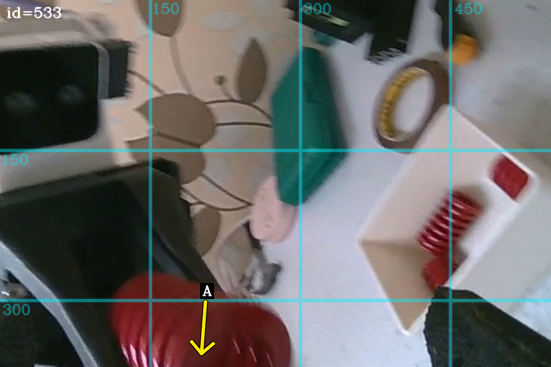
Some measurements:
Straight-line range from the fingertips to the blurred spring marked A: 0.3 inches.
